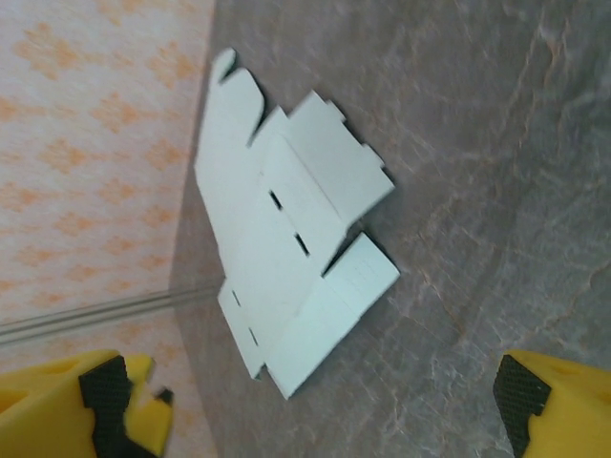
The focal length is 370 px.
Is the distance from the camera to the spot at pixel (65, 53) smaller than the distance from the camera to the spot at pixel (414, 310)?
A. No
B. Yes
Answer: A
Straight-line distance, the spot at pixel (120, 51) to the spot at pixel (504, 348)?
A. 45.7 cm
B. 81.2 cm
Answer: A
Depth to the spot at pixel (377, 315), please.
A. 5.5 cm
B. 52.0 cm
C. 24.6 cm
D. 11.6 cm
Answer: C
